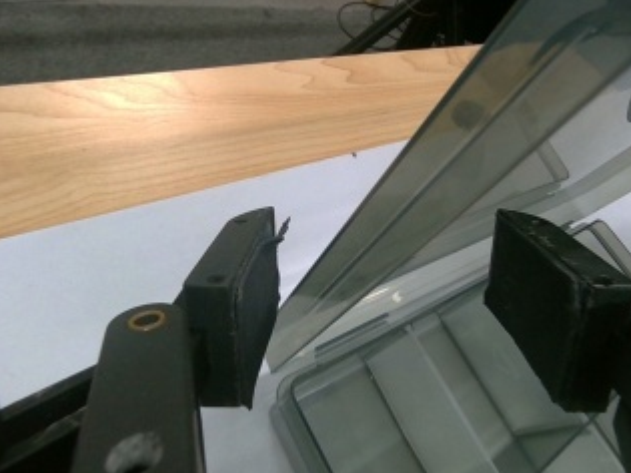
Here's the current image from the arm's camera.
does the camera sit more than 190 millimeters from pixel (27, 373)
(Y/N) N
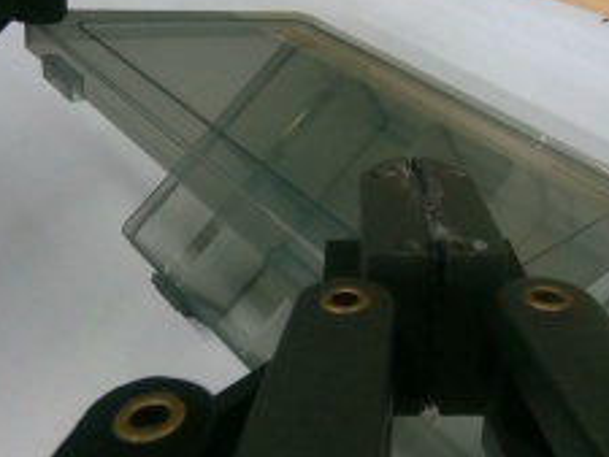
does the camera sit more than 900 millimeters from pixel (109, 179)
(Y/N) N
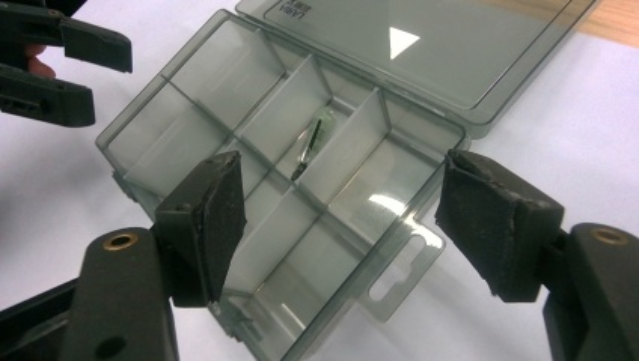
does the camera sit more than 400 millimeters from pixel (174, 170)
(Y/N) N
